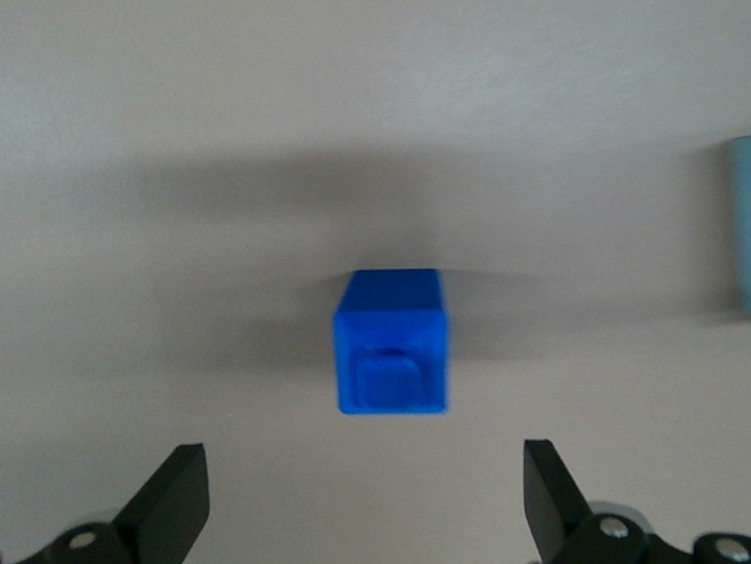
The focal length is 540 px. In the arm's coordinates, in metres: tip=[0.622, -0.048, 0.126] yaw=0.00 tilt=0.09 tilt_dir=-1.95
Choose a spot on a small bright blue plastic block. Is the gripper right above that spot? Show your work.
Small bright blue plastic block: at (390, 322)
Spot straight below the gripper: (384, 358)
Gap right in the image ≈ 0.002 m
Gap up in the image ≈ 0.013 m
Image right, in the arm's axes = (cos(yaw), sin(yaw)) = (cos(0.00), sin(0.00)) = (1.000, 0.000)
Image up, in the arm's axes = (-sin(yaw), cos(yaw)) = (0.000, 1.000)
Move = gap right * image right + gap up * image up = 0.002 * (1.000, 0.000) + 0.013 * (0.000, 1.000) = (0.002, 0.013) m
Goal = tip + move = (0.622, -0.048) + (0.002, 0.013) = (0.624, -0.035) m
Distance to move = sqrt(0.002^2 + 0.013^2) = 0.013 m
Lined up (within 0.02 m)? 0.013 < 0.02, so yes
